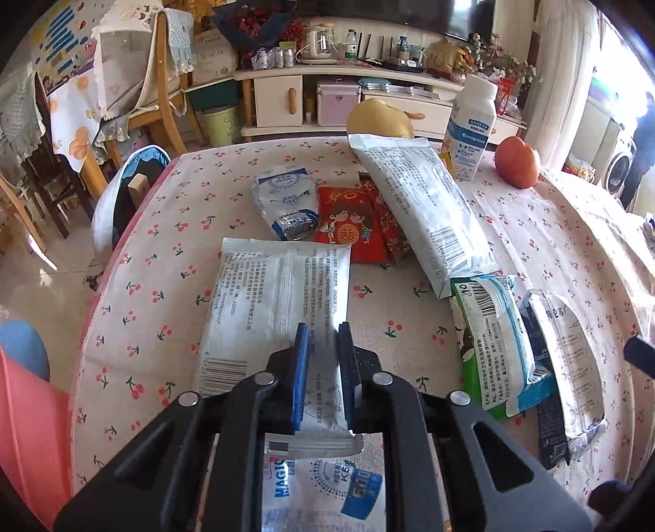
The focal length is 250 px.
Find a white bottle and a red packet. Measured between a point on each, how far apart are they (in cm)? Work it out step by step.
White bottle: pixel (471, 120), depth ≈ 20.9 cm
Red packet: pixel (348, 217), depth ≈ 18.9 cm
Difference in the image plane ≈ 19.3 cm
Depth difference = 20.9 − 18.9 = 2.0 cm
Total distance = √(difference in the image plane² + depth difference²) = √(19.3² + 2.0²) = 19.4 cm
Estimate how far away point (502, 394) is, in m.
0.104
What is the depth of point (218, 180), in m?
0.259
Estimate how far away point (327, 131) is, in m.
1.229
